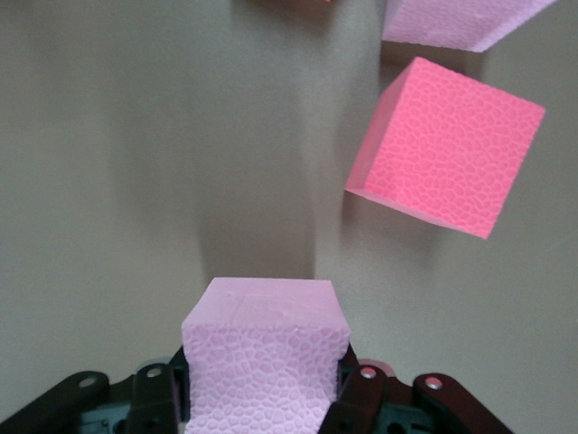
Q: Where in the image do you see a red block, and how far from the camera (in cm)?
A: (447, 149), 14.8 centimeters
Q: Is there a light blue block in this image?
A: no
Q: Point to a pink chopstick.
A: pink chopstick not visible
